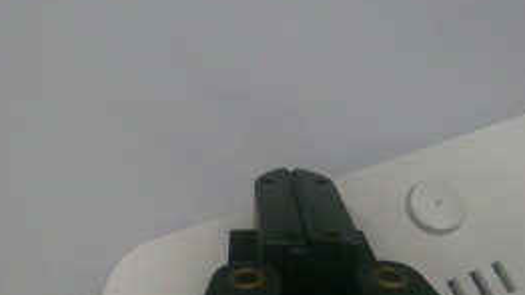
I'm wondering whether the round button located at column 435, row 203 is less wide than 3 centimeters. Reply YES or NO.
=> YES
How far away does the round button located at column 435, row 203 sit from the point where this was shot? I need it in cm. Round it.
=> 11 centimeters
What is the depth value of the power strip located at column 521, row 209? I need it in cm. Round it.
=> 11 centimeters
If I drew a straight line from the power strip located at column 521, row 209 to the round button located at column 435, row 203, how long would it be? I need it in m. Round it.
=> 0.02 meters
